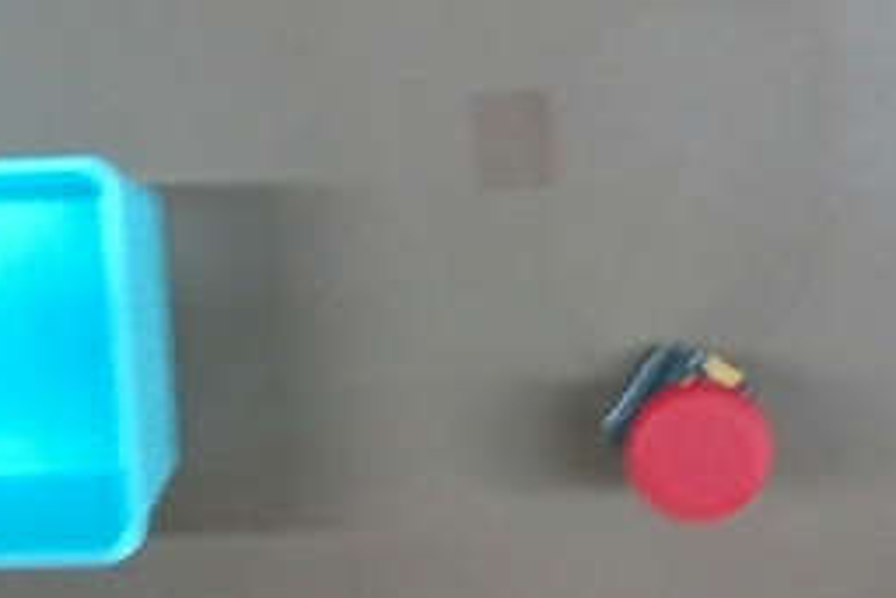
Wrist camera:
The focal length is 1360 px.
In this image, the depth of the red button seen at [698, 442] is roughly 36.2 centimeters.
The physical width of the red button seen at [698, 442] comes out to 3.9 centimeters.
